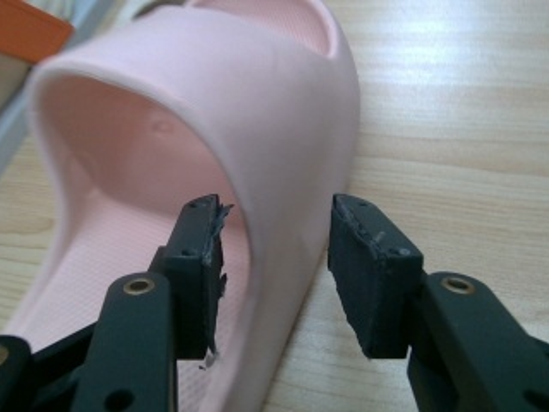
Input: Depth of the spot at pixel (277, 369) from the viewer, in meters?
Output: 0.13m.
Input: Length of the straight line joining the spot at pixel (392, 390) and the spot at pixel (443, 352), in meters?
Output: 0.07m.
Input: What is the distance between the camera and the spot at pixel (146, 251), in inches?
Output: 6in.
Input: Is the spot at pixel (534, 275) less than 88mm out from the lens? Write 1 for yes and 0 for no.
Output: 0
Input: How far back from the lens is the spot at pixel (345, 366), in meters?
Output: 0.13m.
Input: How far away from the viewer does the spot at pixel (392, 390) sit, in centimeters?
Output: 12cm.
